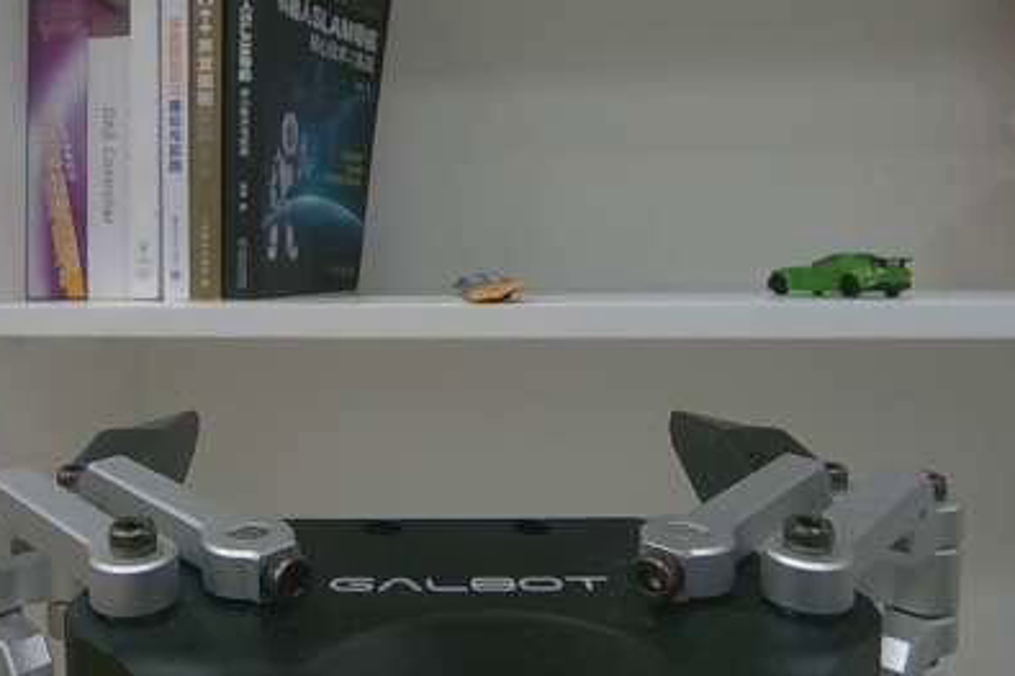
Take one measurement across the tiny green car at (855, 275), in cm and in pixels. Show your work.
Actual size: about 7.4 cm
Edge pixels: (772, 275), (910, 275)
Apparent size = 910 - 772 = 138 px
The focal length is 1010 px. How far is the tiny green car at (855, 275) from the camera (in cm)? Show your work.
Depth = focal length * actual size / apparent size = 1010 * 7.4 / 138 = 54.2 cm
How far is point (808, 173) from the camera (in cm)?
74.0
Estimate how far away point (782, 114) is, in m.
0.74
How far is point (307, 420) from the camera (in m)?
0.80
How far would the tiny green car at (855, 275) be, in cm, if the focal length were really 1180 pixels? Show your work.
Depth = focal length * actual size / apparent size = 1180 * 7.4 / 138 = 63.3 cm
